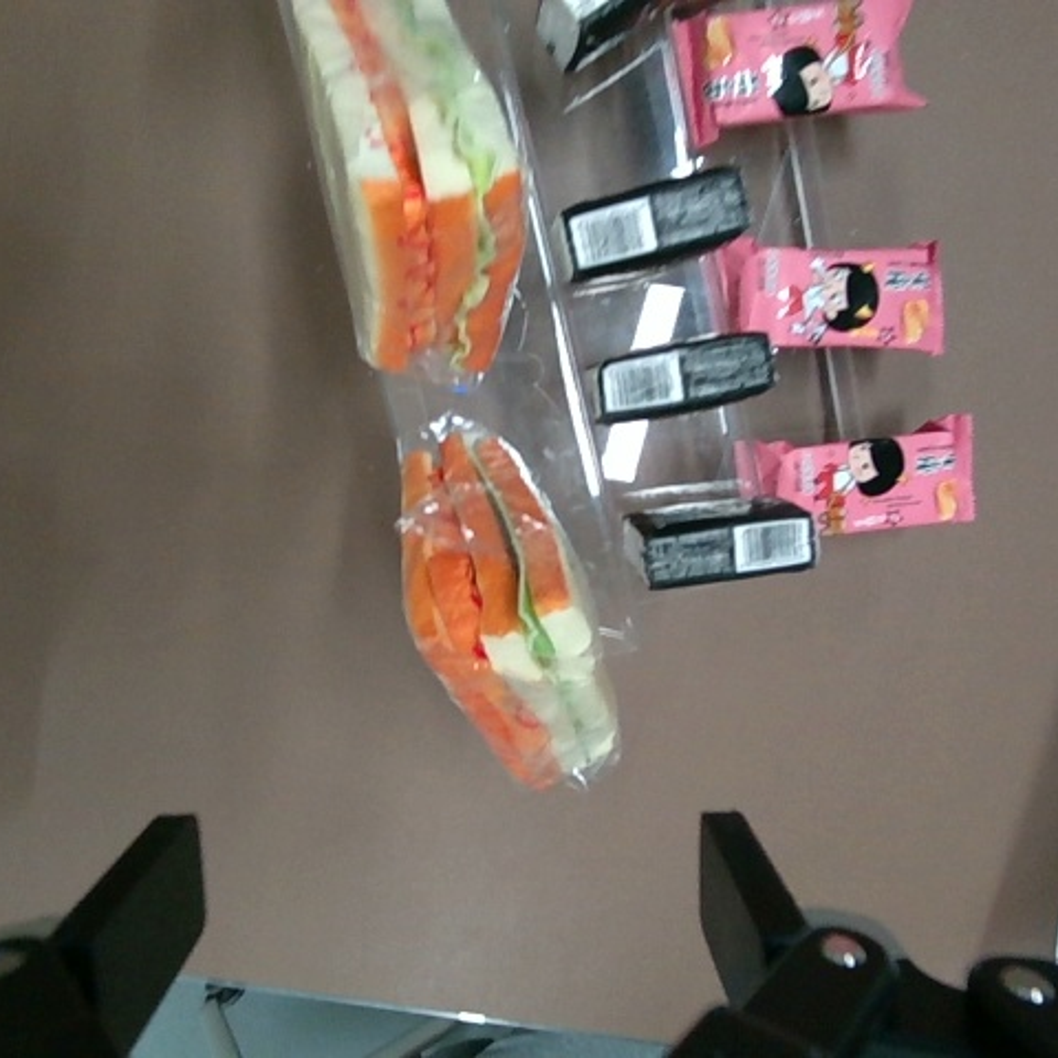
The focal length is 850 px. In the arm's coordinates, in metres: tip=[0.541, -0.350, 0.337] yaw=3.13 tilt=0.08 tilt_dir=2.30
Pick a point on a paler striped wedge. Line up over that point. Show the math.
Paler striped wedge: pixel (417, 199)
Spot straight below the gripper: (462, 645)
Offset right in the picture ≈ -0.007 m
Offset up in the picture ≈ 0.126 m
Picture right, in the arm's axes = (cos(yaw), sin(yaw)) = (cos(3.13), sin(3.13)) = (-1.000, 0.012)
Picture up, in the arm's axes = (-sin(yaw), cos(yaw)) = (-0.012, -1.000)
Move = offset right × picture right + offset up × picture up = -0.007 × (-1.000, 0.012) + 0.126 × (-0.012, -1.000) = (0.005, -0.126) m
Target = tip + move = (0.541, -0.350) + (0.005, -0.126) = (0.546, -0.476) m
Length of the move = √(0.005² + (-0.126)²) = 0.126 m
Lined up before the move (within 0.02 m)? 0.126 ≥ 0.02, so no
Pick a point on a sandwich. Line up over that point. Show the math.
Sandwich: pixel (503, 613)
Spot straight below the gripper: (462, 645)
Offset right in the picture ≈ 0.012 m
Offset up in the picture ≈ 0.010 m
Picture right, in the arm's axes = (cos(yaw), sin(yaw)) = (cos(3.13), sin(3.13)) = (-1.000, 0.012)
Picture up, in the arm's axes = (-sin(yaw), cos(yaw)) = (-0.012, -1.000)
Move = offset right × picture right + offset up × picture up = 0.012 × (-1.000, 0.012) + 0.010 × (-0.012, -1.000) = (-0.012, -0.010) m
Target = tip + move = (0.541, -0.350) + (-0.012, -0.010) = (0.529, -0.360) m
Length of the move = √((-0.012)² + (-0.010)²) = 0.016 m
Lined up before the move (within 0.02 m)? 0.016 < 0.02, so yes
